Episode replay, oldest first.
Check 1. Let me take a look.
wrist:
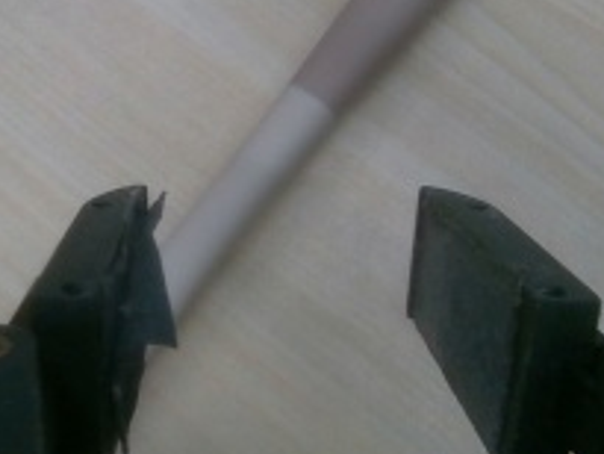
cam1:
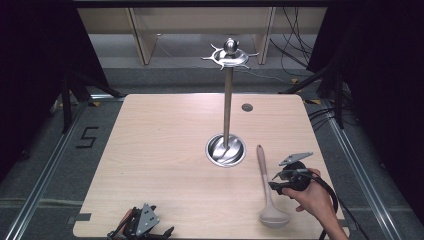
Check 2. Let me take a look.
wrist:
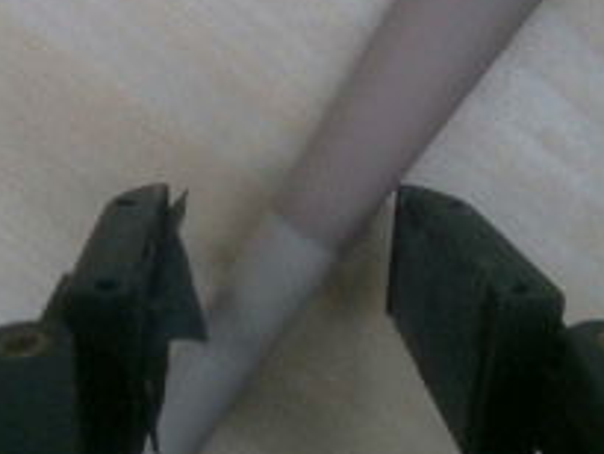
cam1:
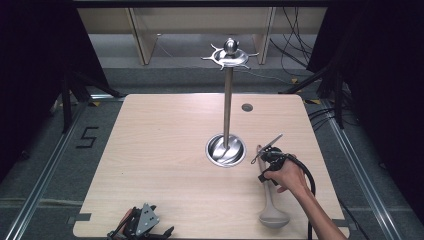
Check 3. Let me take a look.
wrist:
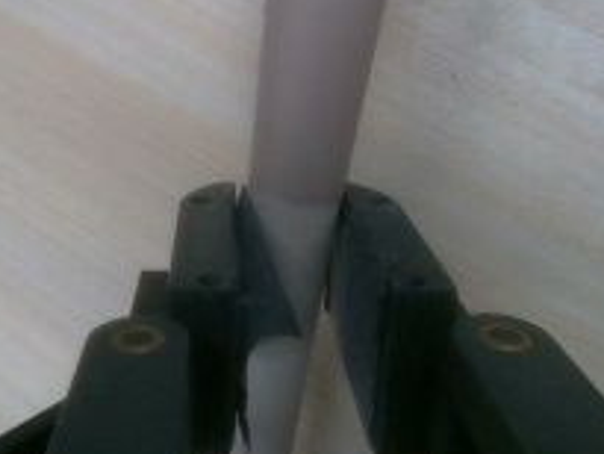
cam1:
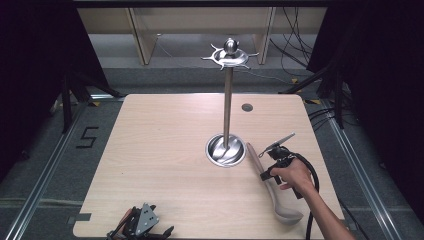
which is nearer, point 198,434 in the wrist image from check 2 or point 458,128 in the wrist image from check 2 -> Point 198,434 in the wrist image from check 2
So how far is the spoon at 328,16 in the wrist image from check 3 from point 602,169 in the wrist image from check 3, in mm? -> Around 73 millimeters
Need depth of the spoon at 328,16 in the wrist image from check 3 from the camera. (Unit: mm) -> Around 72 millimeters
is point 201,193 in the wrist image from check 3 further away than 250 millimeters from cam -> No
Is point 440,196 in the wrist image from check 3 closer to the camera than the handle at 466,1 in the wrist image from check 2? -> No
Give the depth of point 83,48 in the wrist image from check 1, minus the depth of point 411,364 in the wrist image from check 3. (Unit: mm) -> 90 millimeters
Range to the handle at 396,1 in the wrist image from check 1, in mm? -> Around 169 millimeters
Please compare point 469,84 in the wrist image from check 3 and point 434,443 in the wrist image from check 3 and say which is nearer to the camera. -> Point 434,443 in the wrist image from check 3
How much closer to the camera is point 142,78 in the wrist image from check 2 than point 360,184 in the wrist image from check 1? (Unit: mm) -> 48 millimeters
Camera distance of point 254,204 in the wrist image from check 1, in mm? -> Around 162 millimeters
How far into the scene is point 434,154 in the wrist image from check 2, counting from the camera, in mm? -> Around 124 millimeters
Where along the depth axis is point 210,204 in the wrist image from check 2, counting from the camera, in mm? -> Around 123 millimeters
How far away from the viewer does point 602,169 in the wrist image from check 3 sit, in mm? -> Around 122 millimeters
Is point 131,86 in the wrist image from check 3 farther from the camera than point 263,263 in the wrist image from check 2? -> Yes
